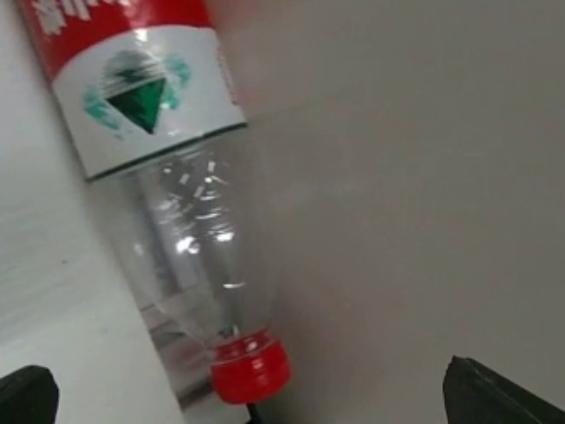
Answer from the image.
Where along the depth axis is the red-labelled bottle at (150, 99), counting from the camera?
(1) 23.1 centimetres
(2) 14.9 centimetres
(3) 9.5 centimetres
1
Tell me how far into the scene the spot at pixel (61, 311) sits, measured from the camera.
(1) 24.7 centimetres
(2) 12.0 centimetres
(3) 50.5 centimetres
1
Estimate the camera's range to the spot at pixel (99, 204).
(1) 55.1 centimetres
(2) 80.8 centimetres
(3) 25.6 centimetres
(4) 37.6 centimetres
3
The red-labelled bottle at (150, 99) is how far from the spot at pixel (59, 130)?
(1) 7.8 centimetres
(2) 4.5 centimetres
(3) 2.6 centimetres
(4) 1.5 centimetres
2
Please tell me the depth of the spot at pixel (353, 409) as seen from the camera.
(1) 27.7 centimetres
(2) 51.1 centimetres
1
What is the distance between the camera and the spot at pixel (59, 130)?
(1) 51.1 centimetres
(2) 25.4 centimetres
2
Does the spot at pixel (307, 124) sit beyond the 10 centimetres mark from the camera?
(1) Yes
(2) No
1
